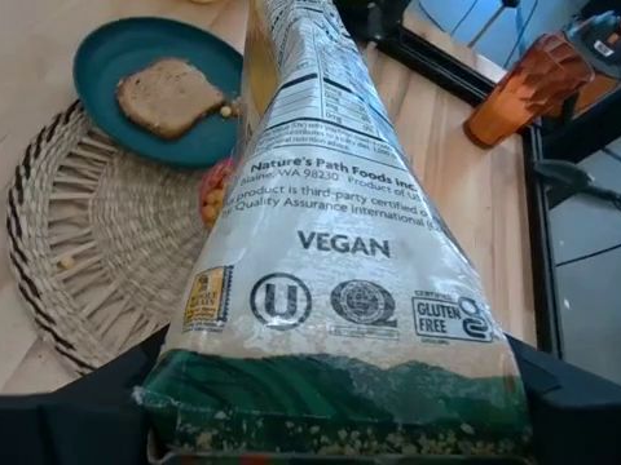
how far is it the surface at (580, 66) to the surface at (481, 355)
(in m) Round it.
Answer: The surface at (481, 355) lies at a distance from the surface at (580, 66) of about 0.67 metres.
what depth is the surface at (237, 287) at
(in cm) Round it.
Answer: The camera is separated from the surface at (237, 287) by 7 centimetres.
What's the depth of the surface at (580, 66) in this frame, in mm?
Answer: The distance between the lens and the surface at (580, 66) is 587 millimetres.
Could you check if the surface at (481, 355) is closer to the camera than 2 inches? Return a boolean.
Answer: false
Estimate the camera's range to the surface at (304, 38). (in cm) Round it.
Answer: Looking through the camera, the surface at (304, 38) is about 13 centimetres away.
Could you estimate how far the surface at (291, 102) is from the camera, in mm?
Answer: Relative to the camera, the surface at (291, 102) sits at a depth of 103 millimetres.
